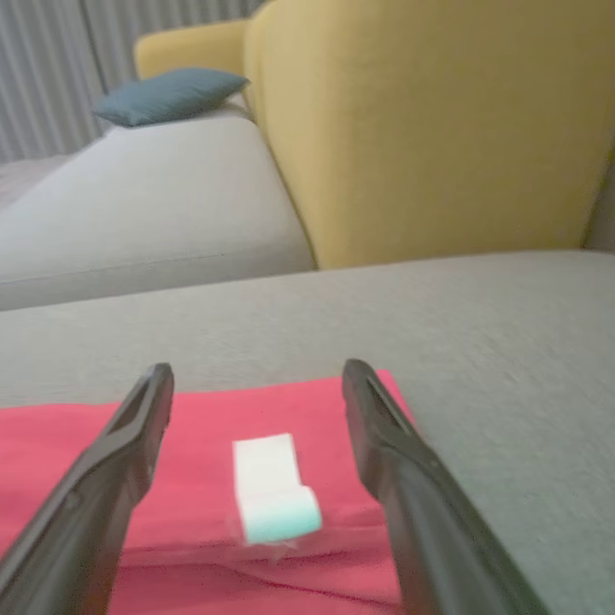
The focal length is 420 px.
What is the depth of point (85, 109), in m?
3.224
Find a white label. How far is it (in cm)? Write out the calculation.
Position in the image: (272, 487)
Endpoints: (236, 496), (302, 483)
Size in pixels = sqrt((302 - 236)**2 + (496 - 483)**2) = 67 px
Actual size ~ 2.6 cm
Depth = focal length * actual size / size in pixels = 420 * 2.6 / 67 = 16.3 cm
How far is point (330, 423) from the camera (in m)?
0.203
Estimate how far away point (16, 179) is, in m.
2.752
